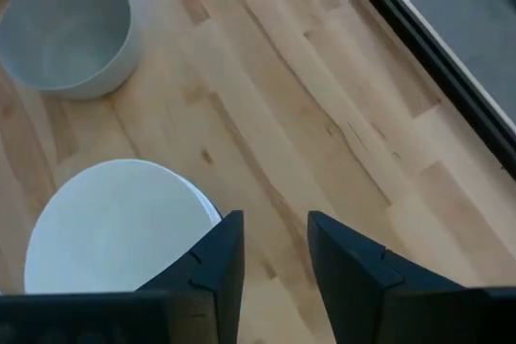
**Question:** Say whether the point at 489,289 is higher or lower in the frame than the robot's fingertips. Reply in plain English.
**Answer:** The point at 489,289 is lower in the frame.

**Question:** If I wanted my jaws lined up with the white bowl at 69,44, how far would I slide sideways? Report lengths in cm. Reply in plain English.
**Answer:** 25.7 centimetres left, more or less.

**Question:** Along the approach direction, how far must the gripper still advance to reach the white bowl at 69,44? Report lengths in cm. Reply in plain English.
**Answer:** Looks like 34.7 centimetres.

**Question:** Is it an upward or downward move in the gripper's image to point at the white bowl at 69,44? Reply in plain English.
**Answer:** It's up.

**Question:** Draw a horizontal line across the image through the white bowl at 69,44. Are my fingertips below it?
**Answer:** Yes.

